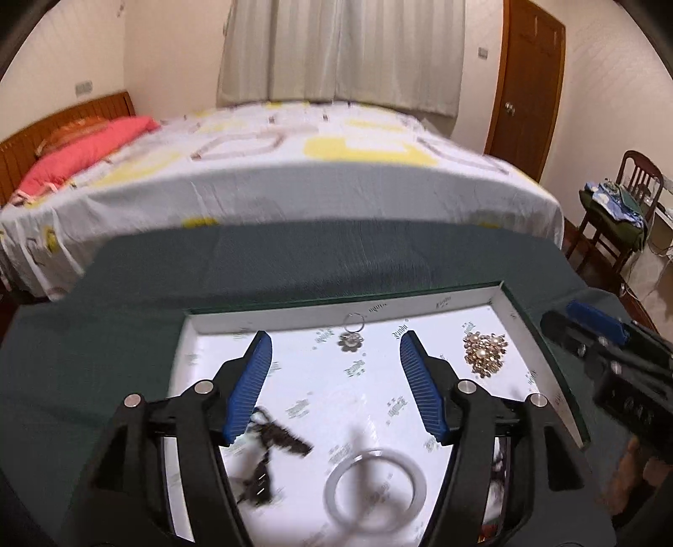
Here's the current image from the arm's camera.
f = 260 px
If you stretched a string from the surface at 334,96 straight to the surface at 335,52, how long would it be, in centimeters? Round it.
32 centimeters
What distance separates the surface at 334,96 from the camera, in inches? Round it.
56 inches
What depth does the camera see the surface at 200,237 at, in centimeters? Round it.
38 centimeters
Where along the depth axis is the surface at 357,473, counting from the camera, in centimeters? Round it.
14 centimeters
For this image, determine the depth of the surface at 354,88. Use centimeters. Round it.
138 centimeters
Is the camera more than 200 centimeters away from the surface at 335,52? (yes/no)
no
